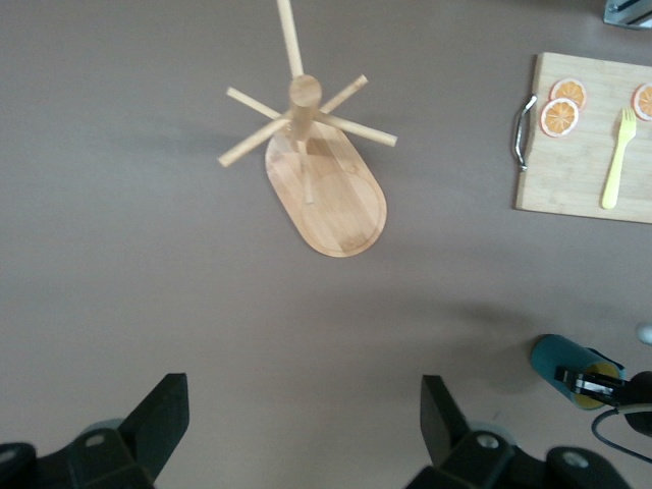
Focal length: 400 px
The depth at point (143, 233) is 57.8 cm.
Point (303, 137) sits 44.0 cm from the camera.
The depth of point (341, 452) is 65.1 cm.
From the viewpoint of this photo, point (568, 394) is 56.7 cm away.
